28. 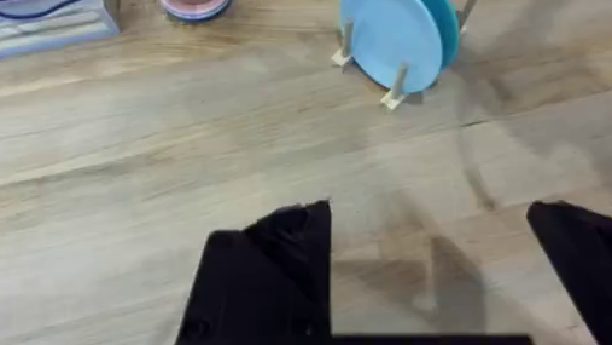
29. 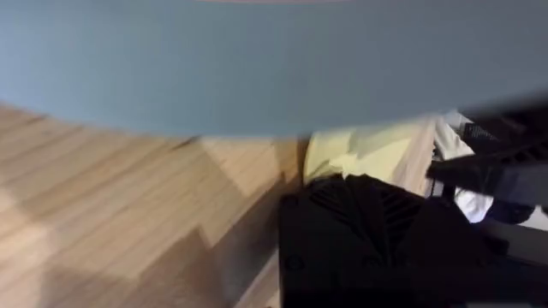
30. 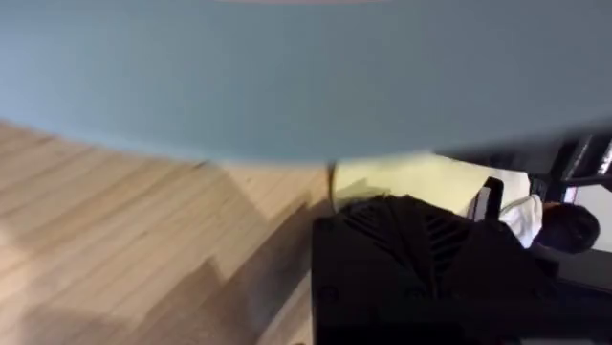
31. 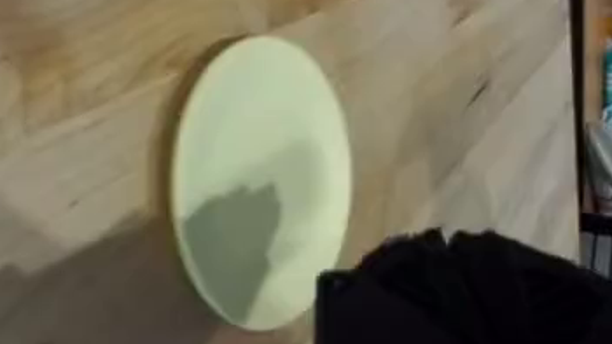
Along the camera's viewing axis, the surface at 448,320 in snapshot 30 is 108 mm out.
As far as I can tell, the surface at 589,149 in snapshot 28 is 432 mm from the camera.
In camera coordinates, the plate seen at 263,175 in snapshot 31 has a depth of 247 mm.
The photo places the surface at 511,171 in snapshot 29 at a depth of 162 mm.
